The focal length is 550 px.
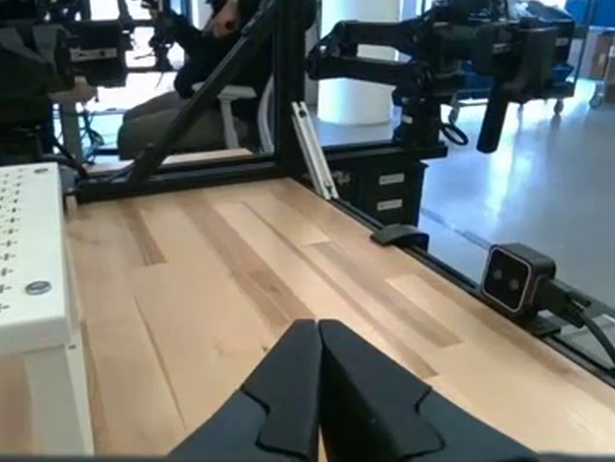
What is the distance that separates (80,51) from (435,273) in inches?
16.40

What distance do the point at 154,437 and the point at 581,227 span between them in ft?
9.888

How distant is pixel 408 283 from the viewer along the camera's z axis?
521 mm

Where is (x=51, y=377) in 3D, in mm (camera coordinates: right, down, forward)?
(-96, 55, 199)

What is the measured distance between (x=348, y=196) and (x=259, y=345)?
1.628 feet

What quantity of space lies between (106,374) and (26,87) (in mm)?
286

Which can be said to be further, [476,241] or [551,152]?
[551,152]

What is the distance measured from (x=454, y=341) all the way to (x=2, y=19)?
500mm

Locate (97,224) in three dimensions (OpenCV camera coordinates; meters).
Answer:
(-0.250, -0.008, 0.643)

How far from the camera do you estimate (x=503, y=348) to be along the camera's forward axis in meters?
0.425

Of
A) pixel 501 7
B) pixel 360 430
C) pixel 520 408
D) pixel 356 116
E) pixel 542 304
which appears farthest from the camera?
pixel 356 116

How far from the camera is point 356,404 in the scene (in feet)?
0.247

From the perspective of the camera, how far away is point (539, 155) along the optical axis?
13.637ft

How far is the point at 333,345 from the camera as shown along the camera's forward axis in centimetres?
9.2

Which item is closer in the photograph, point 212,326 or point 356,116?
point 212,326

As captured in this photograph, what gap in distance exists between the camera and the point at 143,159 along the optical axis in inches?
28.79

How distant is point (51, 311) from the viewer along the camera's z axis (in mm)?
193

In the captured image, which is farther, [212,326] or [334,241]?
[334,241]

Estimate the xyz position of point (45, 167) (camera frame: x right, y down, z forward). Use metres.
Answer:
(-0.179, -0.043, 0.366)

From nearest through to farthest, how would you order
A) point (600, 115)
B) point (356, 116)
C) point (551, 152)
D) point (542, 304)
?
point (542, 304), point (551, 152), point (356, 116), point (600, 115)

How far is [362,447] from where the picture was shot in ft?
0.240

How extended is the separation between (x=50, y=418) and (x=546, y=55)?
761 millimetres

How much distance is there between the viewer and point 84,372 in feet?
1.246
